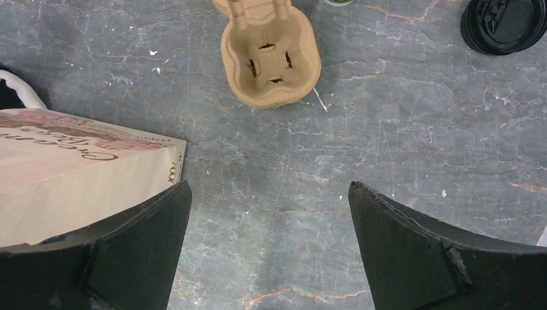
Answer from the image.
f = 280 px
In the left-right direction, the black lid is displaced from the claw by 29.4 cm right.
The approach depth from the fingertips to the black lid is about 26.7 cm.
